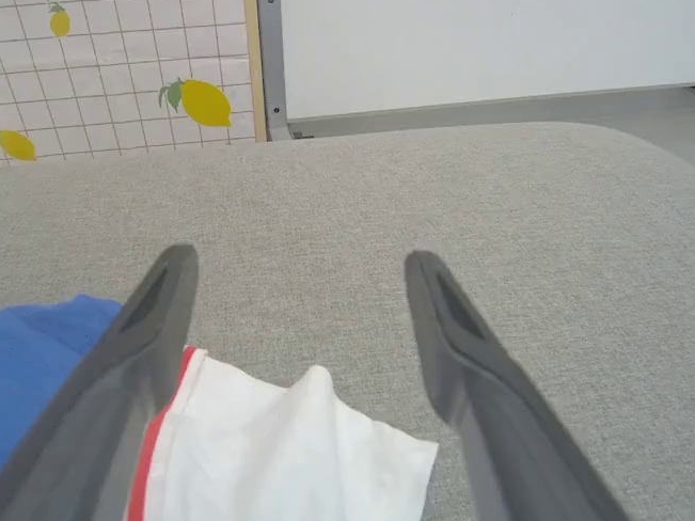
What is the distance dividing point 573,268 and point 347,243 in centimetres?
11.8

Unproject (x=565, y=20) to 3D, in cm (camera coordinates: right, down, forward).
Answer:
(40.6, -45.0, 100.1)

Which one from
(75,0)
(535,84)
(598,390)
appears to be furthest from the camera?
(535,84)

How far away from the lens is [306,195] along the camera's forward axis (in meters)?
0.335

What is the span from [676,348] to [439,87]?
0.869 m

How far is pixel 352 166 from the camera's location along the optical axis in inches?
14.53

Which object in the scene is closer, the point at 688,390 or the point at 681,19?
the point at 688,390

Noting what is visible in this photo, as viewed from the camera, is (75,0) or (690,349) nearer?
(690,349)

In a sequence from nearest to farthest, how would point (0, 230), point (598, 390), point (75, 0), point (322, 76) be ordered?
point (598, 390) → point (0, 230) → point (75, 0) → point (322, 76)

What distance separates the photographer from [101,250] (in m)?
0.279

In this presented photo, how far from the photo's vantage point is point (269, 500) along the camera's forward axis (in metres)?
0.174

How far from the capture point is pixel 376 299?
263mm

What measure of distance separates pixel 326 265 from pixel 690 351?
167 millimetres

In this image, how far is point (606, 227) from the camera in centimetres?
32.3

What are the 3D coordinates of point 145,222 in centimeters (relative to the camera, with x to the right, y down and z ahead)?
(-12.1, -2.2, 30.1)

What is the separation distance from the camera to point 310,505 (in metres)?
0.175

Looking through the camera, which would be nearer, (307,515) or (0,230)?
(307,515)

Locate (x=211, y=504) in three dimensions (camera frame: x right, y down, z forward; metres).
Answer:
(-0.045, 0.079, 0.173)

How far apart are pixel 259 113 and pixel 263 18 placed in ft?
0.574

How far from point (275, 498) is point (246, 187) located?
0.213 meters

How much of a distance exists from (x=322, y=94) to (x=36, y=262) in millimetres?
800

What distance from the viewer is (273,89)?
3.031 ft

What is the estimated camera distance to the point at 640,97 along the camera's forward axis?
1.195 metres
